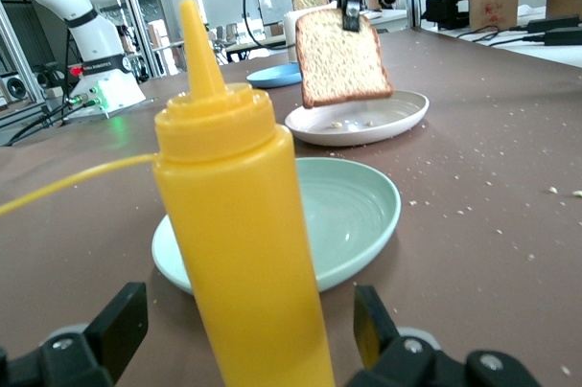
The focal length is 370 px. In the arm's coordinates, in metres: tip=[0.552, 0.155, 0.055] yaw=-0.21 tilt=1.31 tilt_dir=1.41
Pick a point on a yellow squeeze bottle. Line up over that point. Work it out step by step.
Yellow squeeze bottle: at (225, 175)
Going straight down, the gripper lands: below the picture
Gap right in the picture ~ 0.010 m
Gap up in the picture ~ -0.032 m, after correcting for the viewing angle (in raw pixels, the point is above the landing spot)
Picture right, in the arm's axes = (cos(yaw), sin(yaw)) = (cos(-0.21), sin(-0.21)) = (0.978, -0.208)
Picture up, in the arm's axes = (-sin(yaw), cos(yaw)) = (0.208, 0.978)
Move = gap right * picture right + gap up * picture up = 0.010 * (0.978, -0.208) + (-0.032) * (0.208, 0.978) = (0.003, -0.033) m
New position = tip + move = (0.552, 0.155) + (0.003, -0.033) = (0.555, 0.122) m
Length of the move = sqrt(0.003**2 + (-0.033)**2) = 0.033 m
Lined up already (within 0.02 m)? 0.033 >= 0.02, so no
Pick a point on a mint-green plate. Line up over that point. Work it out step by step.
Mint-green plate: at (351, 202)
Going straight down, the gripper lands: below the picture
Gap right in the picture ~ 0.067 m
Gap up in the picture ~ 0.155 m
Picture right, in the arm's axes = (cos(yaw), sin(yaw)) = (cos(-0.21), sin(-0.21)) = (0.978, -0.208)
Picture up, in the arm's axes = (-sin(yaw), cos(yaw)) = (0.208, 0.978)
Move = gap right * picture right + gap up * picture up = 0.067 * (0.978, -0.208) + 0.155 * (0.208, 0.978) = (0.098, 0.138) m
New position = tip + move = (0.552, 0.155) + (0.098, 0.138) = (0.650, 0.293) m
Length of the move = sqrt(0.098**2 + 0.138**2) = 0.169 m
Lined up already (within 0.02 m)? 0.169 >= 0.02, so no
